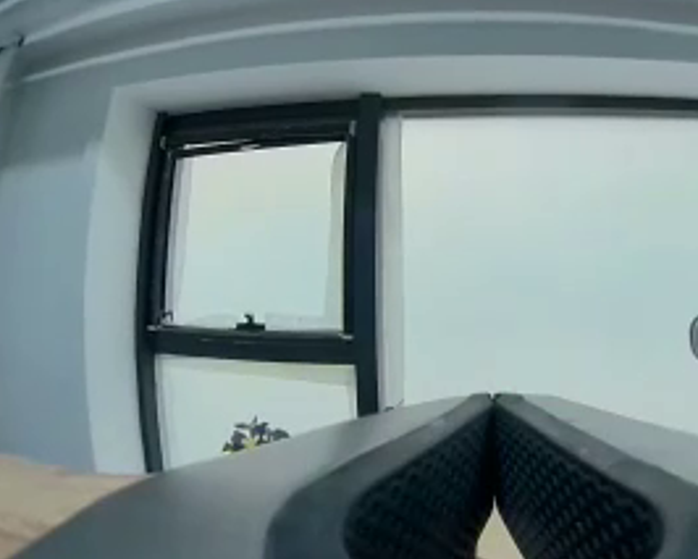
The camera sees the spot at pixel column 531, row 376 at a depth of 126.3 centimetres.
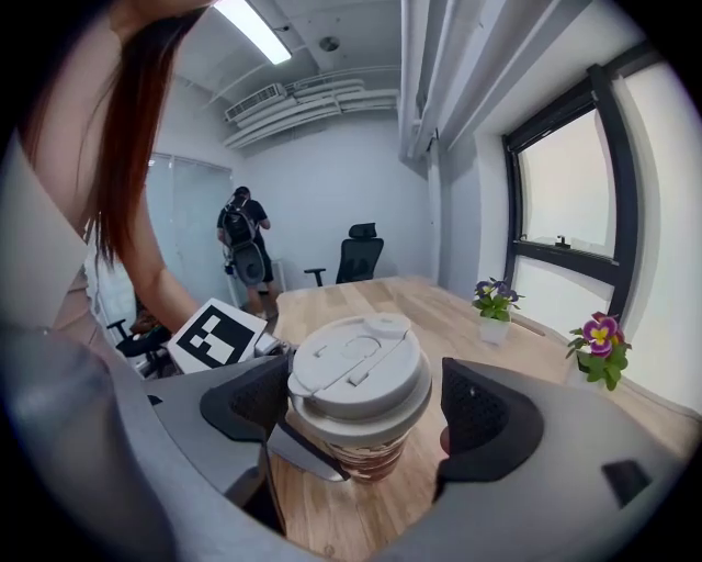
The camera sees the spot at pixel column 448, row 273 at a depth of 190.1 centimetres.
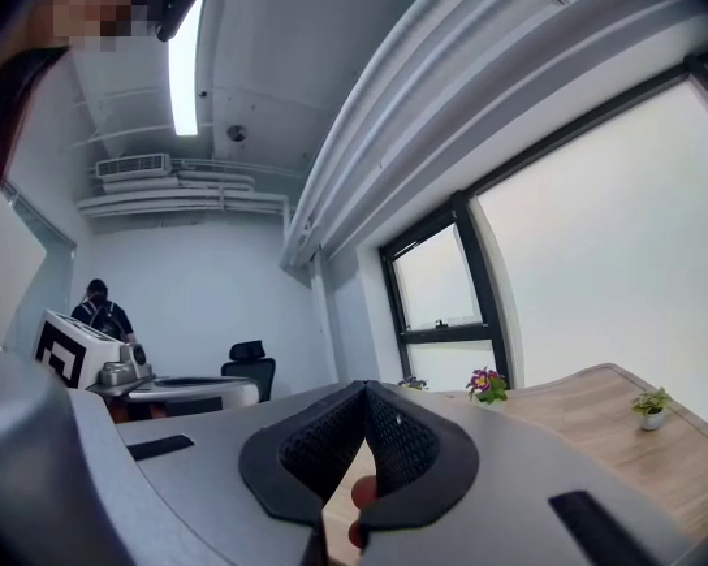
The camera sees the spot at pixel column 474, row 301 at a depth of 115.5 centimetres.
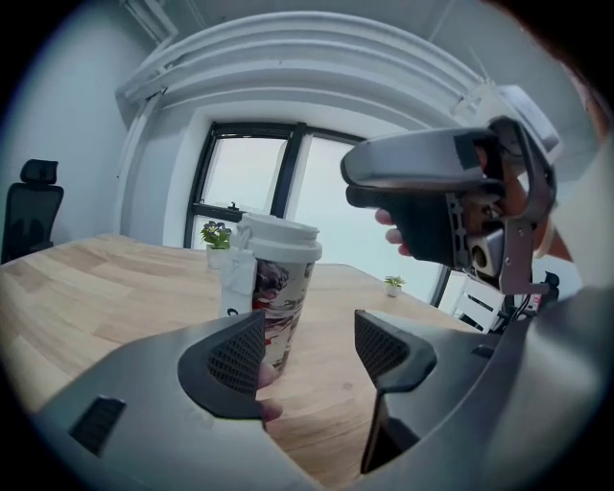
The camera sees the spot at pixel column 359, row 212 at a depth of 115.8 centimetres.
